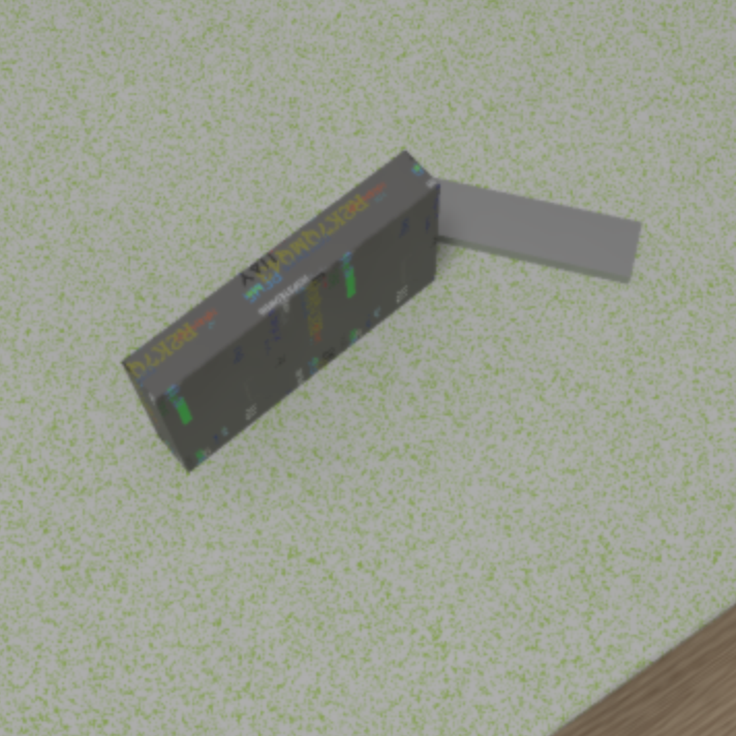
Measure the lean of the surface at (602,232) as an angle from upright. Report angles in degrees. 90°
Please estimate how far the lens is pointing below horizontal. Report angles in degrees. 68°
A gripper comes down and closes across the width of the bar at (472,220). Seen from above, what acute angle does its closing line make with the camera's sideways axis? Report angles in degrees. 72°
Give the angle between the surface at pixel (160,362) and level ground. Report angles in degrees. 0°
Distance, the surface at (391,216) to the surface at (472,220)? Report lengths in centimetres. 11 centimeters
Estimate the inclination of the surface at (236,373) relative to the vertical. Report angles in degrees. 0°
